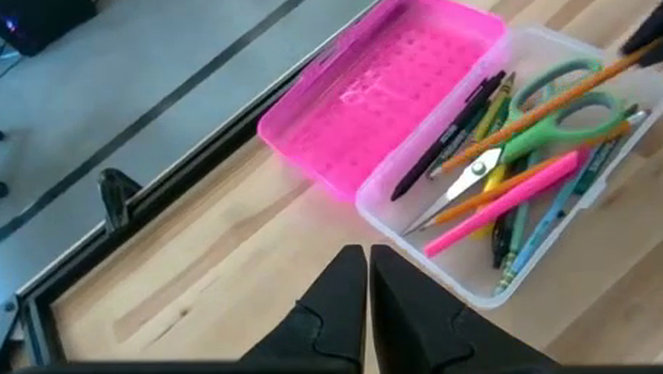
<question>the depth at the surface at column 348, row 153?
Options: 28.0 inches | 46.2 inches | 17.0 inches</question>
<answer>17.0 inches</answer>
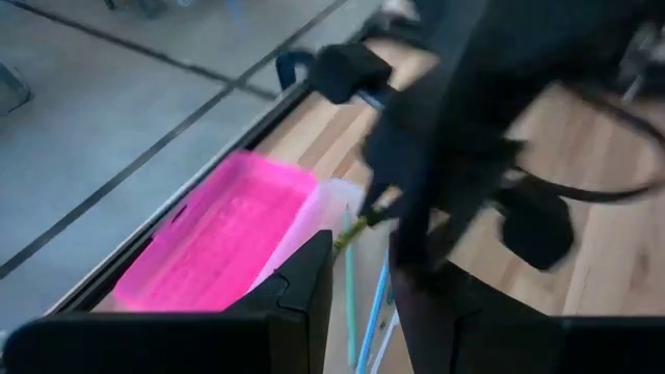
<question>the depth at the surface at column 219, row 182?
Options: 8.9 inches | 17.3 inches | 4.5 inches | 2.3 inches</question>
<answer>17.3 inches</answer>
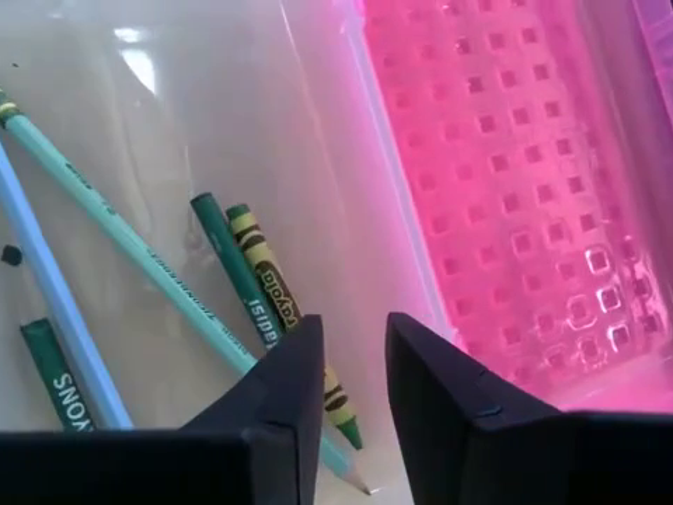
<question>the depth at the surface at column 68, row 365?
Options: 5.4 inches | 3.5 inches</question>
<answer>5.4 inches</answer>
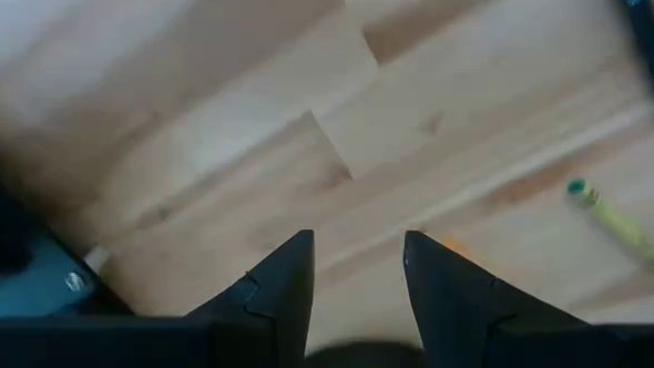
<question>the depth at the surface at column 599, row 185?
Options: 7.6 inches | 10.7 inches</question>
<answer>7.6 inches</answer>
